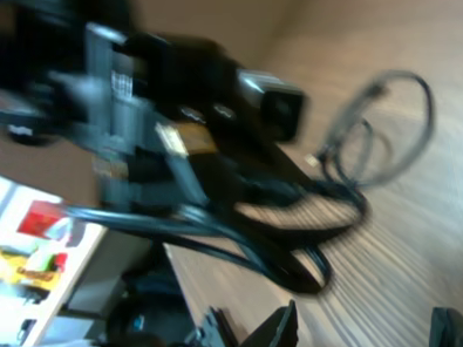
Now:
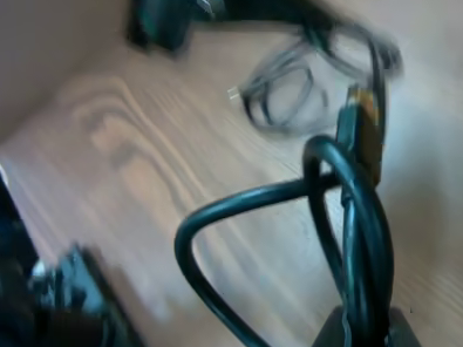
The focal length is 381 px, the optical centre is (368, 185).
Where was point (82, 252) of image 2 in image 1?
[216, 314]
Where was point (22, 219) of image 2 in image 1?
[181, 287]
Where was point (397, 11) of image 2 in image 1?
[447, 41]
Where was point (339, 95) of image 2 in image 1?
[400, 142]
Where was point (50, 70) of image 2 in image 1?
hidden
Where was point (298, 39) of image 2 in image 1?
[360, 92]
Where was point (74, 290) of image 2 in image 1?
out of view
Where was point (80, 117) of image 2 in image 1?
hidden
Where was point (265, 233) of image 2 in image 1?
[348, 291]
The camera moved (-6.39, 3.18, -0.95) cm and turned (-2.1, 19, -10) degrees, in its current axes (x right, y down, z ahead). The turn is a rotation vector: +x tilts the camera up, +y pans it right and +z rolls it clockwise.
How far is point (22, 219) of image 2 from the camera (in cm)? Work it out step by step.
Same point in image 1: (181, 287)
Lens distortion: too large to triangulate
Depth by eye ≈ 54.1 cm
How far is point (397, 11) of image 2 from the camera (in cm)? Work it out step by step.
Same point in image 1: (447, 41)
Lens distortion: small
Corrected for the turn = (447, 41) rotated by (2.1, -19, 10) degrees = (345, 33)
Shift in x = 345 − 397 = -52 px
Pixels from centre = 345 − 368 = -23 px
Depth = (focal length × move right − pixels from centre × move ahead) / shift = (381 × (-6.39) − (-23) × (-0.95)) / (-52) = (-2434.59 − 21.85) / (-52) = -2456.44 / (-52) = 47.2 cm
